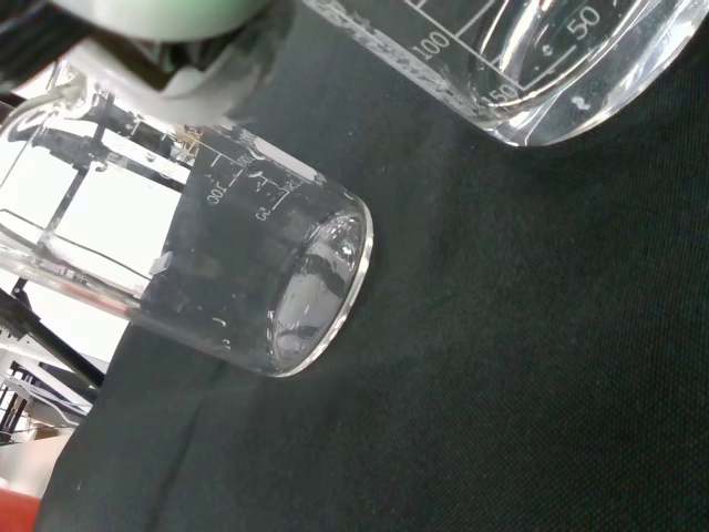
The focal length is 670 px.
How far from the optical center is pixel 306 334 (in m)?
0.193

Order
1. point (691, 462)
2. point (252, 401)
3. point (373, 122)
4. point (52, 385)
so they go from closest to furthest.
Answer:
point (691, 462), point (252, 401), point (373, 122), point (52, 385)

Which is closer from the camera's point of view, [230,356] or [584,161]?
[584,161]

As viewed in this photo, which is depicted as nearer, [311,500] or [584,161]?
[584,161]

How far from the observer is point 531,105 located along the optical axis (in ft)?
0.432

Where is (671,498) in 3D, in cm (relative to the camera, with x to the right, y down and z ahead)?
(4.0, 3.0, 8.8)

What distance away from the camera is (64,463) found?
0.428 m

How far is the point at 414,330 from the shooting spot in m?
0.157

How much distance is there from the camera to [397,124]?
223 mm

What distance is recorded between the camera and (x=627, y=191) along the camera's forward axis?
0.120 m

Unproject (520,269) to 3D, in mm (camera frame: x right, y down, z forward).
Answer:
(32, 1, 135)

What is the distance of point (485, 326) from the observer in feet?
0.446

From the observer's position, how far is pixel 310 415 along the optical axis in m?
0.182

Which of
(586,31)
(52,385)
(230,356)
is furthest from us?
(52,385)

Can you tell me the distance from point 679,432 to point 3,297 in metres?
0.678

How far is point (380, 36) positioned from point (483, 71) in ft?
0.067

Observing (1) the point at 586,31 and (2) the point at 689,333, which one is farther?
(1) the point at 586,31

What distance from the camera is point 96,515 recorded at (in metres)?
0.312

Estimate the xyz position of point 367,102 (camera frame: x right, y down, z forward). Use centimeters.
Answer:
(0.4, -6.3, 25.8)

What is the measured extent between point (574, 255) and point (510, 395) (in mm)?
28

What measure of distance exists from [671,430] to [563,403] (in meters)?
0.020

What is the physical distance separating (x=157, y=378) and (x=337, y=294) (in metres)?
0.178

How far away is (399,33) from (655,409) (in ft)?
0.252
